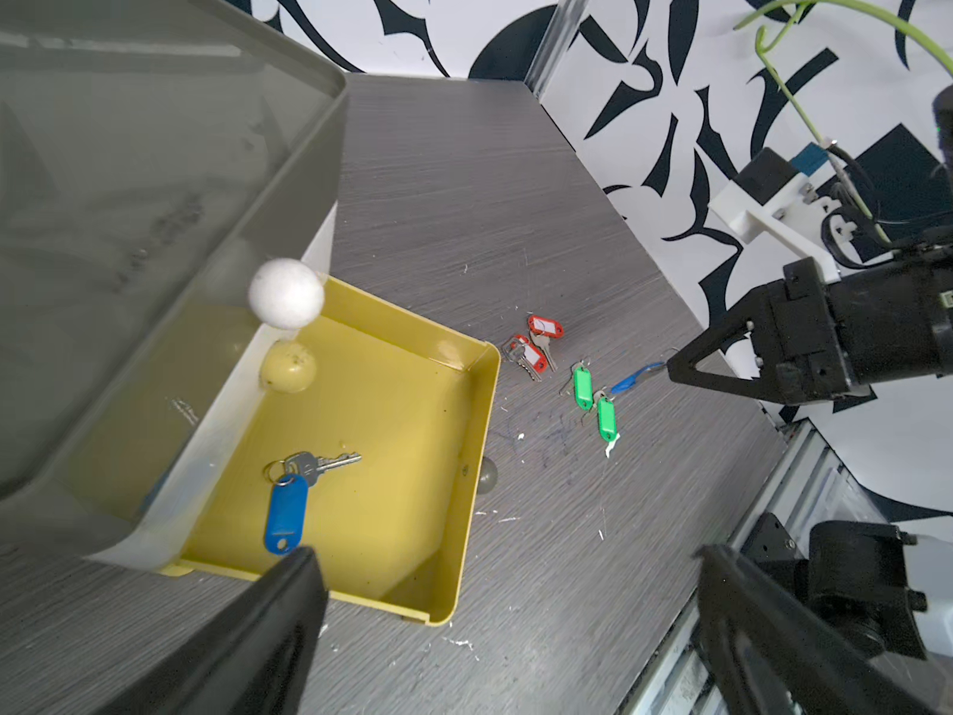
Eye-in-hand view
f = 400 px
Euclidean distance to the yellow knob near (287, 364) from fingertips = 0.175 m
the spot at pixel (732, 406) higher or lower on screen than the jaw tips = higher
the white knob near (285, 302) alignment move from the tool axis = 0.089 m to the left, 0.029 m up
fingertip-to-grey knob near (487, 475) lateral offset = 0.013 m to the left
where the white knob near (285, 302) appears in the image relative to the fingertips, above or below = above
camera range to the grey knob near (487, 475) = 0.329 m
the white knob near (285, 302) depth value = 0.162 m
